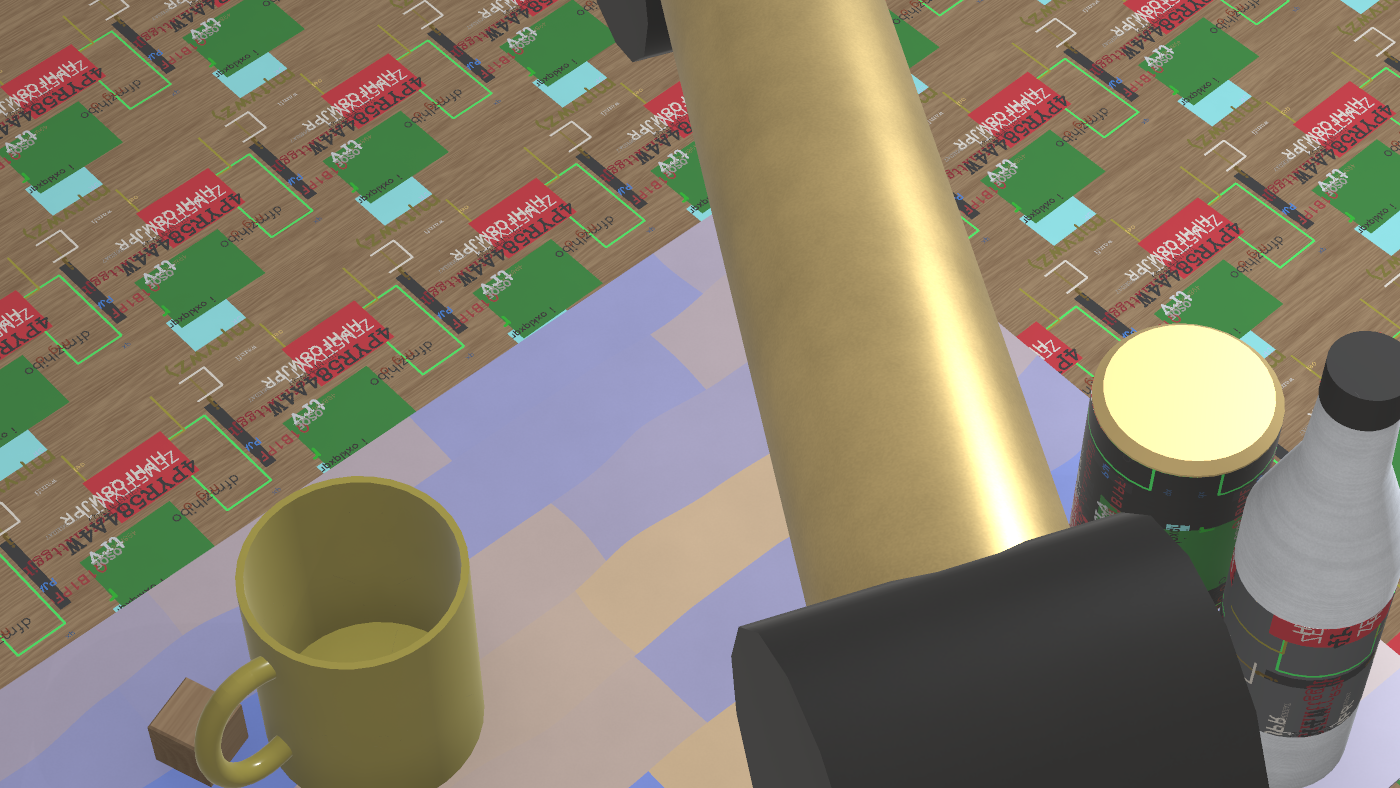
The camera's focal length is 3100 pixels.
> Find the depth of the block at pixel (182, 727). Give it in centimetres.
I'd estimate 119.5 cm.
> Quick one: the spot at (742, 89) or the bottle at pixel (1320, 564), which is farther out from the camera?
Looks like the bottle at pixel (1320, 564).
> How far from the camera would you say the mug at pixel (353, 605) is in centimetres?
Looks like 123.9 cm.
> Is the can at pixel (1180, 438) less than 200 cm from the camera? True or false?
true
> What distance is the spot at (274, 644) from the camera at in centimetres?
The spot at (274, 644) sits about 113.0 cm away.
